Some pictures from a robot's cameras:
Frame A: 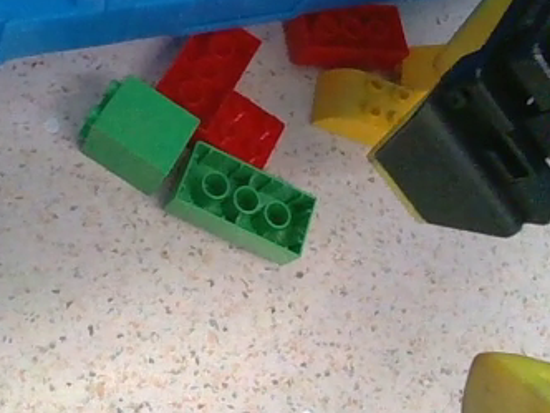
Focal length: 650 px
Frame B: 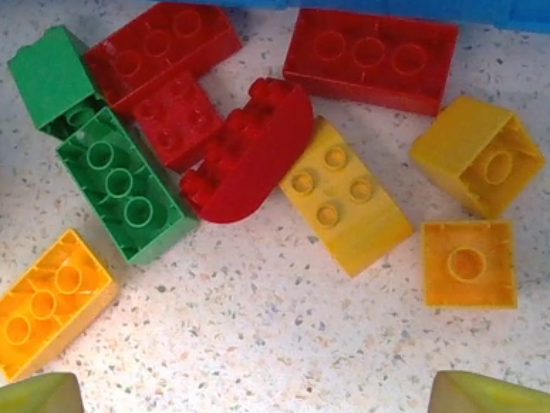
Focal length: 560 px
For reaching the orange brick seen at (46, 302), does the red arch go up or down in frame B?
down

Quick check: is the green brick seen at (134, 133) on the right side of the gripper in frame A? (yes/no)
no

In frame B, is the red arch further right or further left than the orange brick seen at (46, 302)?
right

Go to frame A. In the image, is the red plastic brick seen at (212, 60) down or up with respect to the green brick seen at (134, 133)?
up

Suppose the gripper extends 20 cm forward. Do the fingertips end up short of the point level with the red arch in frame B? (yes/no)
no

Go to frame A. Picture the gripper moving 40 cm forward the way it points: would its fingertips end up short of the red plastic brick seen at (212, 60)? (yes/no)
no

